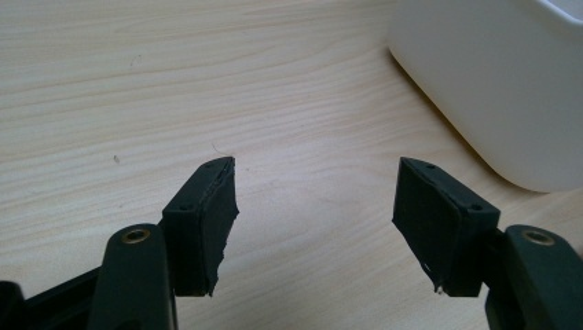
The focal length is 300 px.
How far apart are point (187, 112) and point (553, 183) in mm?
210

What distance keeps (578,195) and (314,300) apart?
0.593 feet

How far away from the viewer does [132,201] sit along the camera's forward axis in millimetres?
147

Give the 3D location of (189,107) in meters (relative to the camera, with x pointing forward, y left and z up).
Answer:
(0.185, 0.063, 0.036)

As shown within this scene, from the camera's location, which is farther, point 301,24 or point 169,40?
point 301,24

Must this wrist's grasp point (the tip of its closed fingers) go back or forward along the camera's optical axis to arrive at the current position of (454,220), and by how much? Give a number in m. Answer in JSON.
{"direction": "back", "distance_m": 0.050}

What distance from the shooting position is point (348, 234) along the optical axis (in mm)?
151

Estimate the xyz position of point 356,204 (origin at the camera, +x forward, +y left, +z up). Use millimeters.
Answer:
(162, -35, -21)

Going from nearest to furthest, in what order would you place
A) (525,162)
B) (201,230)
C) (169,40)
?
(201,230), (525,162), (169,40)

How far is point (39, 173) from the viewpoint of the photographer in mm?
148

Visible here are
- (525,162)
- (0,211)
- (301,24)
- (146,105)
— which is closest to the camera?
(0,211)

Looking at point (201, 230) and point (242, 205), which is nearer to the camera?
point (201, 230)

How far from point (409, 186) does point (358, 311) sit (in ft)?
0.247

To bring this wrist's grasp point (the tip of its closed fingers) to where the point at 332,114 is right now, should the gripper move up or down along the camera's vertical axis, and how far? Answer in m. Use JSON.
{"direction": "up", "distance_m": 0.041}

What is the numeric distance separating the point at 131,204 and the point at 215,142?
54mm

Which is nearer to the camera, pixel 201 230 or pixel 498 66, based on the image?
pixel 201 230

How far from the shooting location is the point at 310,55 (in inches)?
9.02

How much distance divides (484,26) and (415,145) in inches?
2.87

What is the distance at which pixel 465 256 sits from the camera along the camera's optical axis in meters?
0.063

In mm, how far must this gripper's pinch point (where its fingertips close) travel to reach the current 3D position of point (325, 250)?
47

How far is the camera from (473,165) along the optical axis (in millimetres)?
188

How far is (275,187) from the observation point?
0.161m

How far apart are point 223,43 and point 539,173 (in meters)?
0.218

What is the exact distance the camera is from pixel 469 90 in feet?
0.572

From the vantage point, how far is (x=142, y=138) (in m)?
0.168

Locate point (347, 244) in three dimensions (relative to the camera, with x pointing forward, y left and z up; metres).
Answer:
(0.148, -0.028, -0.039)

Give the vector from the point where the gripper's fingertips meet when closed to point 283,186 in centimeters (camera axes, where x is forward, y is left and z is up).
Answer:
(4.9, 1.4, -0.4)
